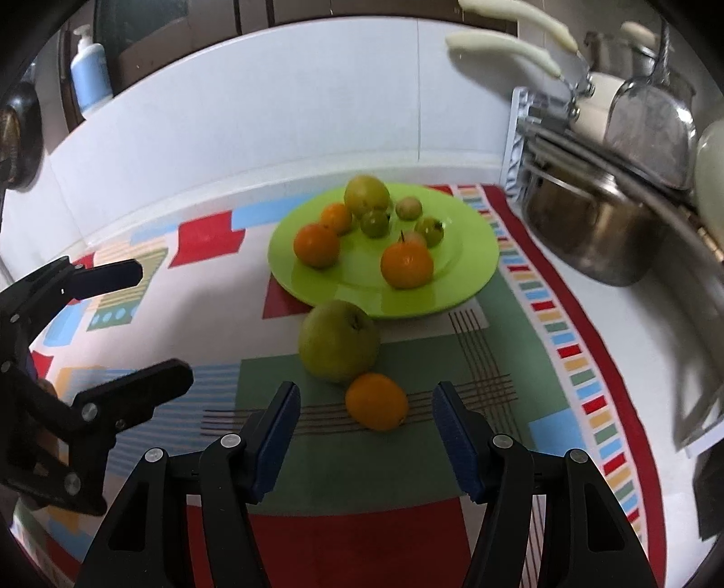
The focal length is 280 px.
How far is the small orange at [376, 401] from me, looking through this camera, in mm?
141
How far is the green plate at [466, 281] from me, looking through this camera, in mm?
211
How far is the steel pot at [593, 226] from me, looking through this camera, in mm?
196
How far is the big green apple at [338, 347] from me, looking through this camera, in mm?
149
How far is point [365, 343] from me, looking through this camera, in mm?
156
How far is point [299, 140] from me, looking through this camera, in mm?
291
